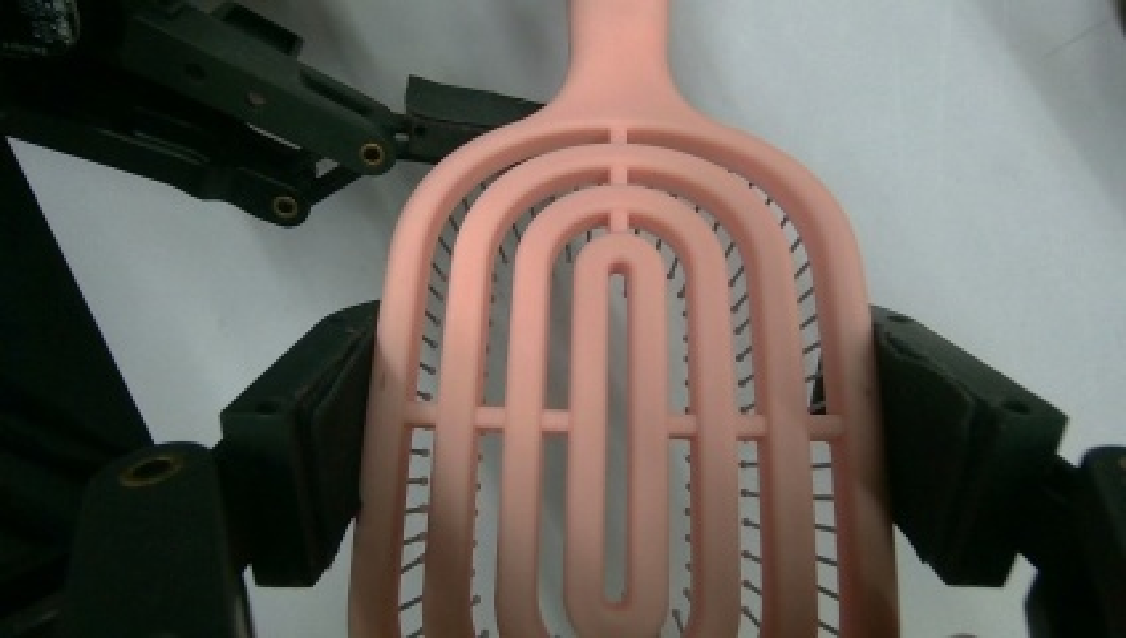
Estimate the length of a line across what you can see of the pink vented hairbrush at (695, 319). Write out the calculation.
True size ≈ 6.8 cm
Edges: (381, 319), (869, 319)
Size in the image = 869 − 381 = 488 px
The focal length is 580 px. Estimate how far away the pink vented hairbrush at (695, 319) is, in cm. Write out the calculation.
Distance = focal length × true size ÷ size in the image = 580 × 6.8 ÷ 488 = 8.1 cm
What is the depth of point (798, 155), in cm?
16.4
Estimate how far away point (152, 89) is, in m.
0.110
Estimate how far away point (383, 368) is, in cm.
8.0
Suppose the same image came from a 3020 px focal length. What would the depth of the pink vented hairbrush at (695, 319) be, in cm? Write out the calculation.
Distance = focal length × true size ÷ size in the image = 3020 × 6.8 ÷ 488 = 42.1 cm
